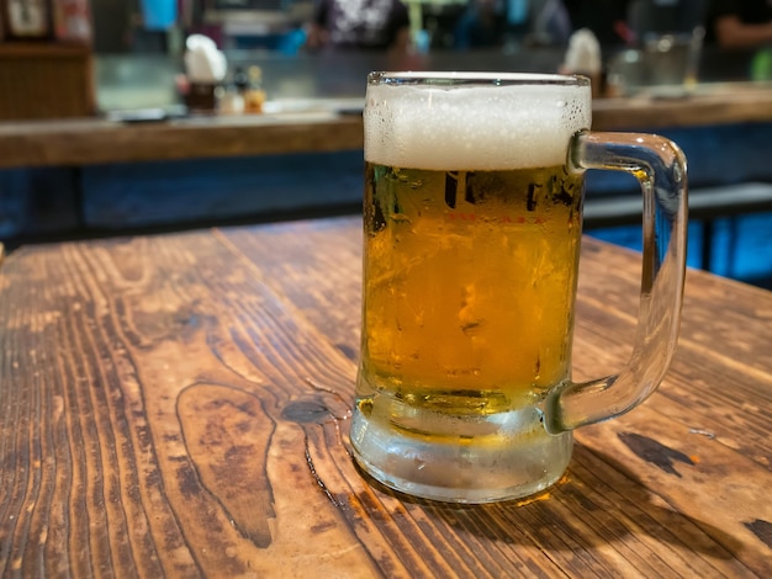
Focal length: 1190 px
The overall length of the white beer foam at pixel 472,126 works out to 81 millimetres.
The longest measurement of the beer mug handle at pixel 654,280 is around 102 millimetres.
A ruler laid along the mug base at pixel 461,456 would read about 81 millimetres.
